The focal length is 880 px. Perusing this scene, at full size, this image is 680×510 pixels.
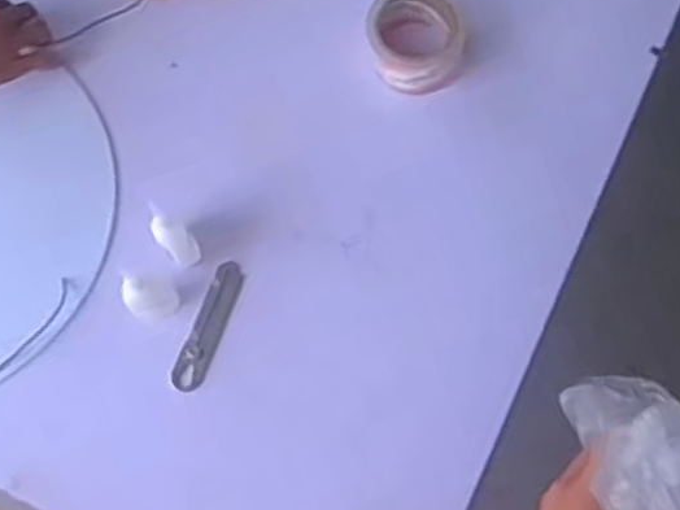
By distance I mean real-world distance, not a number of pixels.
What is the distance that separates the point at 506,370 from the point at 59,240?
1.490 ft

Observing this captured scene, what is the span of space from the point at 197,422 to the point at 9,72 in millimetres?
395

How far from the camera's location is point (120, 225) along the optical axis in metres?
0.90

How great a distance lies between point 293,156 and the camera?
894mm

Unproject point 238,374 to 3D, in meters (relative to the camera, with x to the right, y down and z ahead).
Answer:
(-0.097, 0.117, 0.864)

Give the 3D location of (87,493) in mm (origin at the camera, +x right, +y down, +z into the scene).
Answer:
(-231, 221, 826)

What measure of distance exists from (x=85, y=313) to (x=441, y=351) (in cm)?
34.5

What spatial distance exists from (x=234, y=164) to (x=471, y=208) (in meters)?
0.24

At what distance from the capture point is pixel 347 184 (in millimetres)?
889

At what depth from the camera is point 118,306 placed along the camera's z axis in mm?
875

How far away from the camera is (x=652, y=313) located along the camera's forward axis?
811mm

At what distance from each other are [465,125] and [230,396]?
1.157 feet

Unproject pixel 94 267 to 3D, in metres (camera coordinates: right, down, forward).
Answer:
(-0.236, 0.015, 0.894)

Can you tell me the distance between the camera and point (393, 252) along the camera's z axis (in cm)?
88.1

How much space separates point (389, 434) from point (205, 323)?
0.683ft

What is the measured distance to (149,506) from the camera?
0.82 metres

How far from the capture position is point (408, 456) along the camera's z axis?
846 millimetres

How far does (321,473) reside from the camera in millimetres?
846
